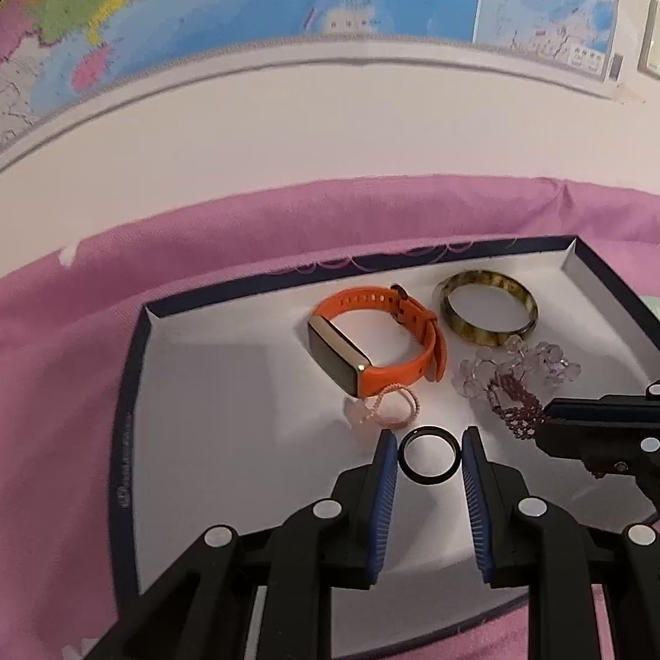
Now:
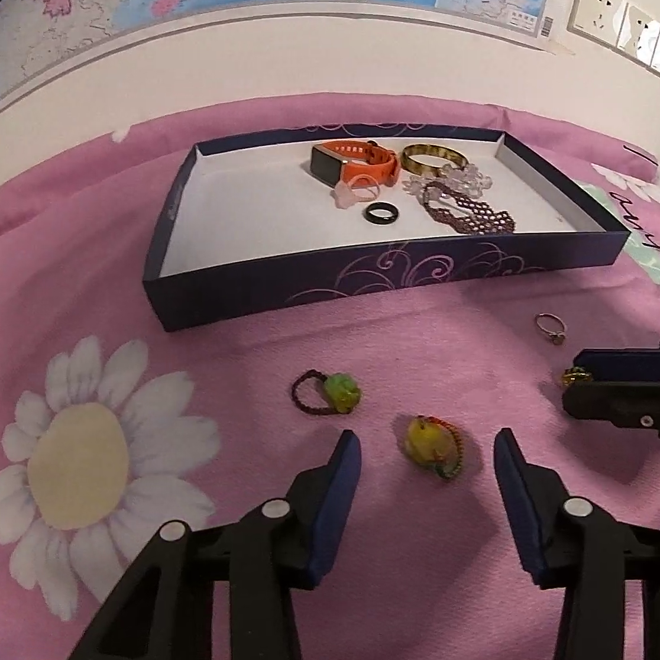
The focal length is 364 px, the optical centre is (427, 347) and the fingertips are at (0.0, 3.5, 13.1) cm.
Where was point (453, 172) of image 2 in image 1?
[525, 354]
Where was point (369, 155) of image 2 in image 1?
[395, 308]
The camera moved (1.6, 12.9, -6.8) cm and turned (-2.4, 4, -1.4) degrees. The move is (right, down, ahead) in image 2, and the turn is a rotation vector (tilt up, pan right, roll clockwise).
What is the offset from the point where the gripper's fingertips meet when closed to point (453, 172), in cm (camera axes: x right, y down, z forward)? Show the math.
Match in image 1: (525, 354)
Lens distortion: too large to triangulate
Depth: about 25.4 cm
Right of the camera: about 2.0 cm
Down from the camera: about -13.3 cm
From the fingertips = (right, down, depth) - fingertips = (2.0, -13.3, 25.4) - (0.0, 3.5, 13.1) = (2.0, -16.8, 12.3) cm
Between the fingers? no
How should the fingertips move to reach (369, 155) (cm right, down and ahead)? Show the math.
Match in image 1: (395, 308)
Lens distortion: too large to triangulate
Depth: about 27.0 cm
Right of the camera: about -4.8 cm
Down from the camera: about -16.0 cm
From the fingertips = (right, down, depth) - fingertips = (-4.8, -16.0, 27.0) - (0.0, 3.5, 13.1) = (-4.8, -19.5, 13.9) cm
Between the fingers? no
